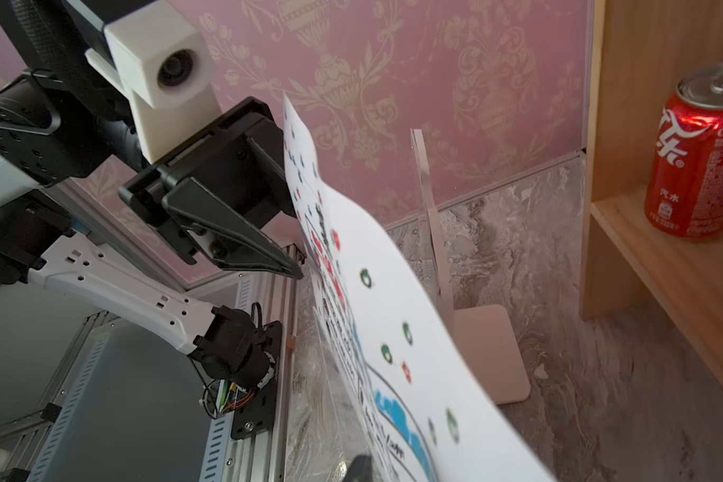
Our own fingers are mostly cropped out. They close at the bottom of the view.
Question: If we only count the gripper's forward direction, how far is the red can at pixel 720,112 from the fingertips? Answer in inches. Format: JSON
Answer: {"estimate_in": 7.4}

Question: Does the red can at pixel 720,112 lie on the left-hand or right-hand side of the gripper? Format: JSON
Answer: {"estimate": "right"}

